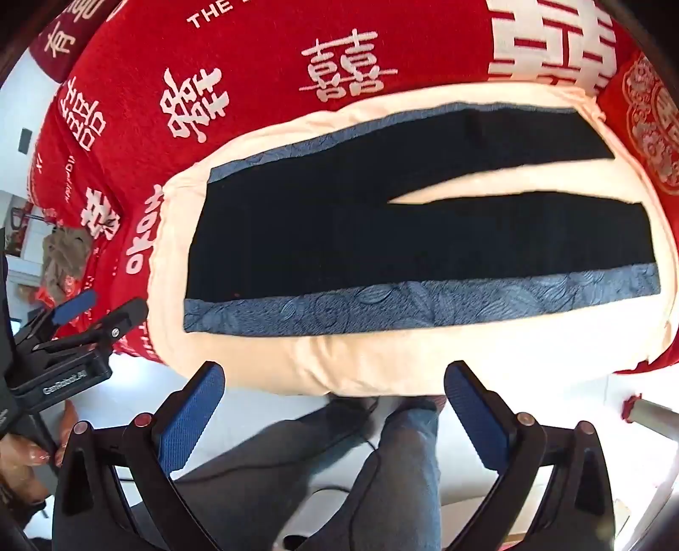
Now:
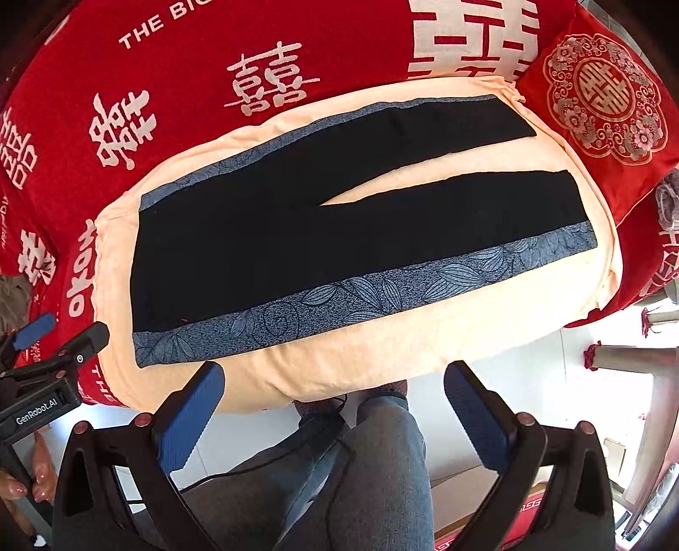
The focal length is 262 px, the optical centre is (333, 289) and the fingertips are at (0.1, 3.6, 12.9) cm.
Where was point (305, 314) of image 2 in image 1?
[357, 310]
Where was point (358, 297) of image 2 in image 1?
[412, 303]
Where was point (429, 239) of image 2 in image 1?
[496, 255]
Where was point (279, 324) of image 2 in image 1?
[329, 315]
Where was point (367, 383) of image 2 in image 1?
[404, 390]
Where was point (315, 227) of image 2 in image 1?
[381, 222]
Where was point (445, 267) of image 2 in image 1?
[505, 287]
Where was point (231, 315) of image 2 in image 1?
[283, 298]
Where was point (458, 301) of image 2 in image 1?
[512, 326]
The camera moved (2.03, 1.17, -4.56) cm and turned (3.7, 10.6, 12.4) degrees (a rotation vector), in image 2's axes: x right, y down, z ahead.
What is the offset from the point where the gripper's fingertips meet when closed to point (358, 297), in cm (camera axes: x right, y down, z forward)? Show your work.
In image 1: (412, 303)
Lens distortion: too large to triangulate
Estimated depth ≈ 32.4 cm
Right of the camera = (x − centre x) × depth / focal length = (358 − 333) × 32.4 / 262 = 3.1 cm
Down from the camera = (y − centre y) × depth / focal length = (297 − 289) × 32.4 / 262 = 1.0 cm
Offset = (right, down, depth) − fingertips = (3.1, 1.0, 32.4) − (0.1, 3.6, 12.9) = (3.0, -2.6, 19.5) cm
Would closing now pinch that exact spot? no
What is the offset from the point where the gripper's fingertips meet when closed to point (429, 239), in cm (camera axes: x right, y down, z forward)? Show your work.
In image 1: (496, 255)
Lens distortion: too large to triangulate
Estimated depth ≈ 31.1 cm
Right of the camera ≈ 12.1 cm
Down from the camera ≈ -6.3 cm
Offset = (right, down, depth) − fingertips = (12.1, -6.3, 31.1) − (0.1, 3.6, 12.9) = (12.0, -9.9, 18.2) cm
Would closing now pinch that exact spot? no
